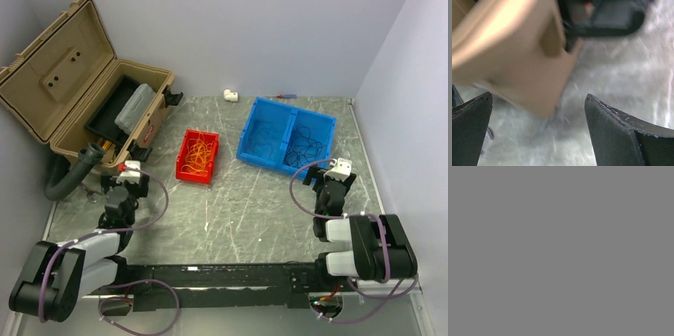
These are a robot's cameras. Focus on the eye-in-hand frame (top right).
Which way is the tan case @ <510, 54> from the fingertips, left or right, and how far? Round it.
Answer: Left by 1 centimetre
